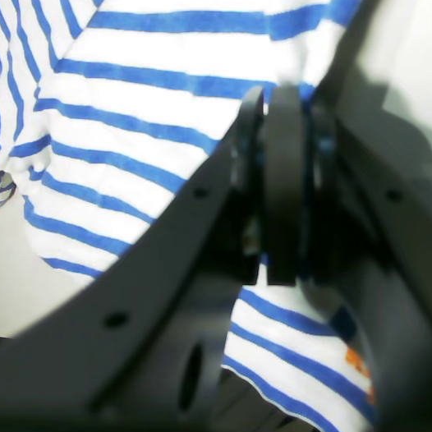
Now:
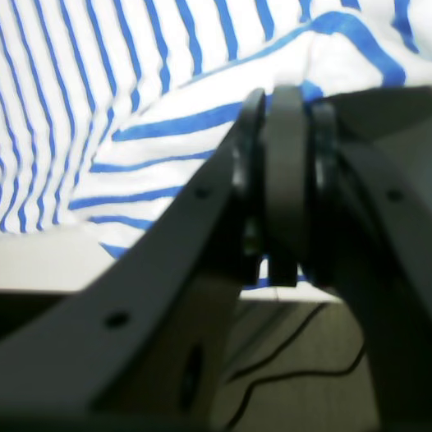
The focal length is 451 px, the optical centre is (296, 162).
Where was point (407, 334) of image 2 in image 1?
on the gripper
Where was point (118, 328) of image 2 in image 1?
on the gripper
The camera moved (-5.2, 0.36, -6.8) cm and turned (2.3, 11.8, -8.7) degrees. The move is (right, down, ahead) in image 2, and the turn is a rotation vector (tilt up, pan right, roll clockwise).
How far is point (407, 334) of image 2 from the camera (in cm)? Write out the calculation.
Same point in image 1: it moves with the camera, so can't triangulate
Depth ≈ 6.7 cm
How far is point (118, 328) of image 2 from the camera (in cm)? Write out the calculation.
Same point in image 1: it moves with the camera, so can't triangulate
Depth ≈ 5.6 cm
